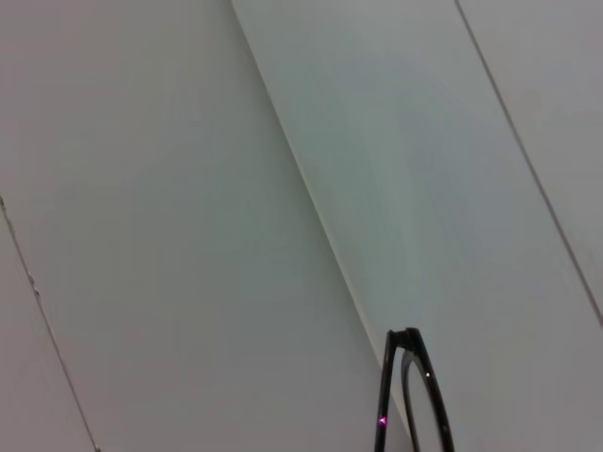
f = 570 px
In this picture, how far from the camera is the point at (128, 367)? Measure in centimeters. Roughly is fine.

It's about 68 centimeters away.

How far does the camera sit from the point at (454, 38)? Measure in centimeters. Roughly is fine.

50 centimeters from the camera.

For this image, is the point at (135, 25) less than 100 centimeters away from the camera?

yep

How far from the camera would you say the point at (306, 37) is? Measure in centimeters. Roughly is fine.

Estimated at 69 centimeters.

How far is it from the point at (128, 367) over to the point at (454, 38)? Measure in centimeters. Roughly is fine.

Roughly 51 centimeters in a straight line.

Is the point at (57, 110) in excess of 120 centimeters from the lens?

nope

